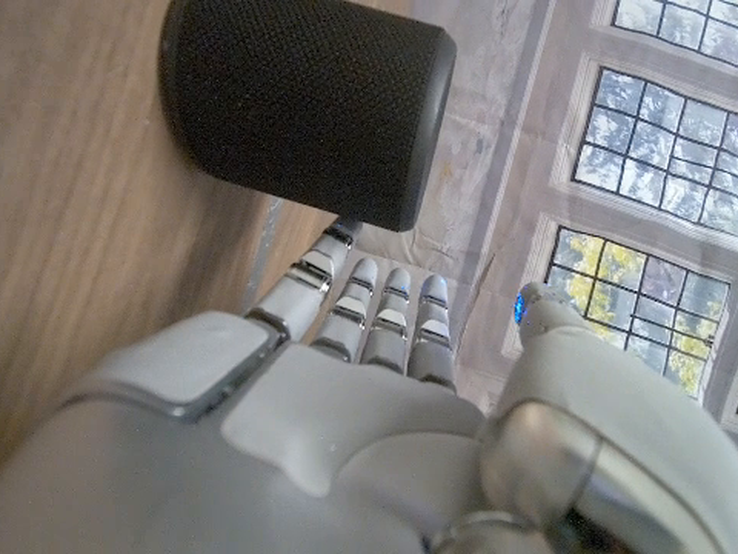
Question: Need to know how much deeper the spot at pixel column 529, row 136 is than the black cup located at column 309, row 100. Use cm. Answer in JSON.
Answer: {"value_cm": 35.0}

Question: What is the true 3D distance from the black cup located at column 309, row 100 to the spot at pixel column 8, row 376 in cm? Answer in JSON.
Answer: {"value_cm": 12.0}

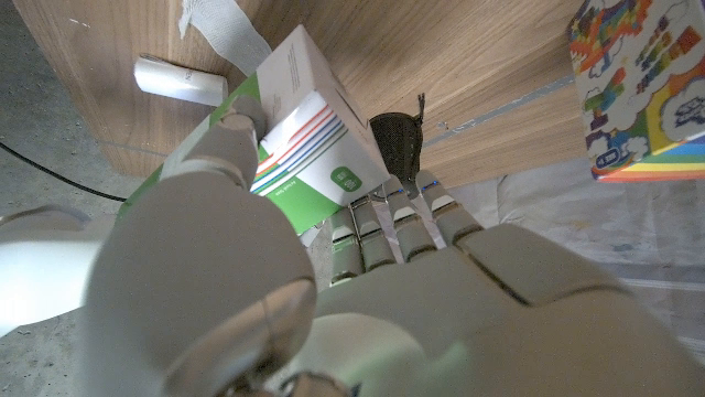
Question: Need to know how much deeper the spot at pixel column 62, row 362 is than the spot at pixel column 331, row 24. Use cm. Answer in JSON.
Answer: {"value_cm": 30.5}

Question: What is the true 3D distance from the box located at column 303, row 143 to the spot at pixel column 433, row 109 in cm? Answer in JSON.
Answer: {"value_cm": 26.9}

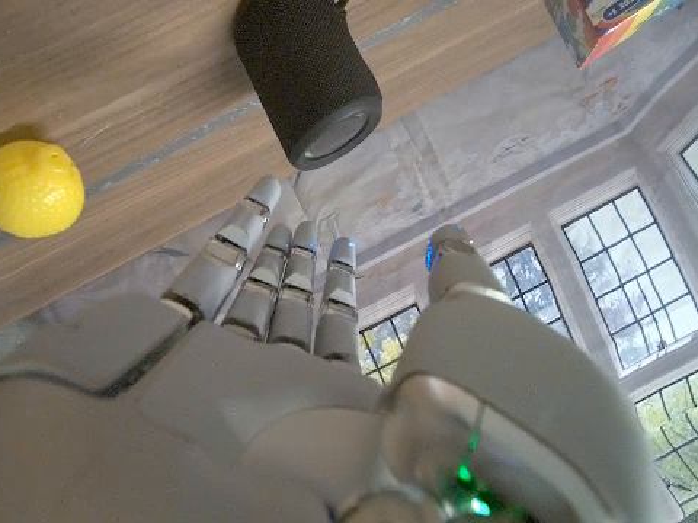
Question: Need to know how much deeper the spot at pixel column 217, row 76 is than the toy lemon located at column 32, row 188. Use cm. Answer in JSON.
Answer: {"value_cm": 6.9}

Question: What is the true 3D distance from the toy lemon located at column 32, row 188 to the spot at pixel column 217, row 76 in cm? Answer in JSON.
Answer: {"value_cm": 15.5}

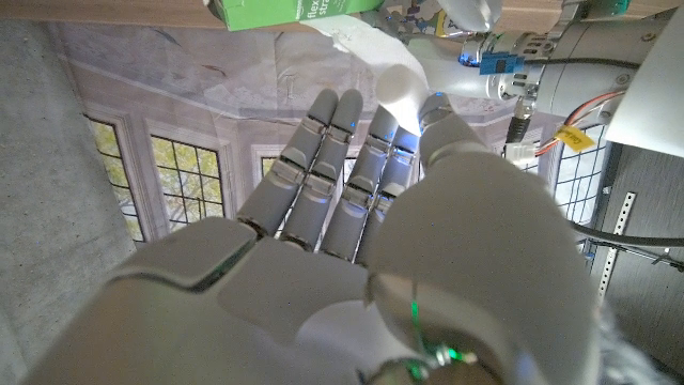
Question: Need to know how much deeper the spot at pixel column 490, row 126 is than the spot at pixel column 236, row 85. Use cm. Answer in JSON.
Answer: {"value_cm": 13.7}

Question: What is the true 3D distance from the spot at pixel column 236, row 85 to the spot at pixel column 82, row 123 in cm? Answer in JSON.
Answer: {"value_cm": 49.0}

